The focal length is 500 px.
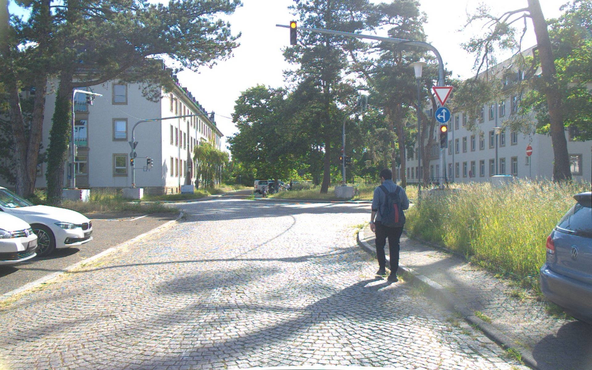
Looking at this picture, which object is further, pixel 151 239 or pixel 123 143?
pixel 123 143

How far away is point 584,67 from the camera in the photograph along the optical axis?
26935 mm

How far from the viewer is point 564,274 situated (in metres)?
4.95

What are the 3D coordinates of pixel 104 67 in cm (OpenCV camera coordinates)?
(-905, -501, 2290)

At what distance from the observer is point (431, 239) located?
11.6 metres

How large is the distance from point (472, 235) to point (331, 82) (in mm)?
37827

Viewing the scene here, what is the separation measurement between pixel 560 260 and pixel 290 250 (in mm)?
6972

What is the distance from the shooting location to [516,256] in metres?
7.71

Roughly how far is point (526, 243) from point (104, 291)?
248 inches

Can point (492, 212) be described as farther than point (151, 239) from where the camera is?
No

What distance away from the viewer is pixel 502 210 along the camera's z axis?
925 centimetres

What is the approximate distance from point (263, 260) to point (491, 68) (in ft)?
62.7

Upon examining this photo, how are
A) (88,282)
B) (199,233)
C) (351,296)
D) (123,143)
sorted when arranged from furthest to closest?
(123,143)
(199,233)
(88,282)
(351,296)

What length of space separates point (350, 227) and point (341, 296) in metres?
11.0

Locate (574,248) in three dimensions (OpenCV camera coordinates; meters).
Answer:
(2.67, 0.62, 4.85)

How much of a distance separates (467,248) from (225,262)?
469 cm

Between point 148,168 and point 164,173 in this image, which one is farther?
point 164,173

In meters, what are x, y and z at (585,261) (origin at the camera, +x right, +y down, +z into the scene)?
(2.70, 0.71, 4.71)

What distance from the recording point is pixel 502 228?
363 inches

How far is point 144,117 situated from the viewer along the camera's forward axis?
51.0 meters

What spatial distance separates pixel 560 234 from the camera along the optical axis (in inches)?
204

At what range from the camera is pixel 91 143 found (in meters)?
50.6

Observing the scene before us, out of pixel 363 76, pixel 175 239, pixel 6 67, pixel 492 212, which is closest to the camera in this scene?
pixel 492 212
